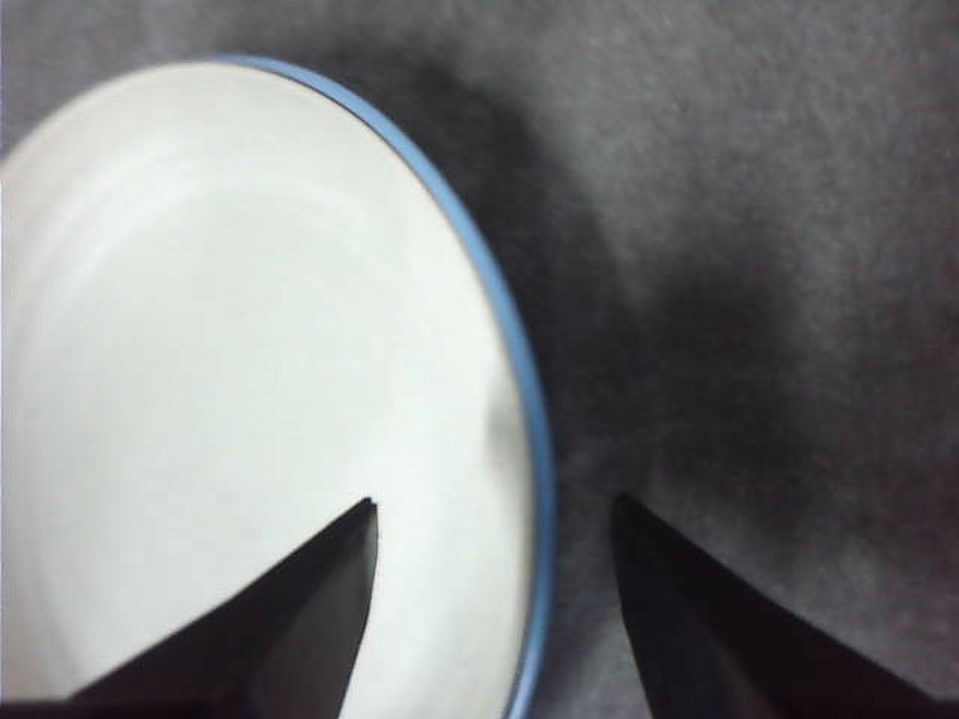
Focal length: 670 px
where's the white plate seen at <261, 325> from the tool tip, lateral vertical and depth
(in millimeters) Use signs: + is right and up and forward.
Answer:
-61, 16, 64
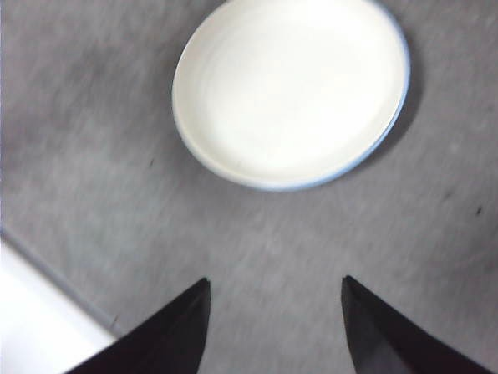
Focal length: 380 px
where's the white plate seen at <290, 87> from the tool tip, lateral vertical and depth
(in millimeters) Use signs: + is right and up and forward.
Answer:
15, 42, 264
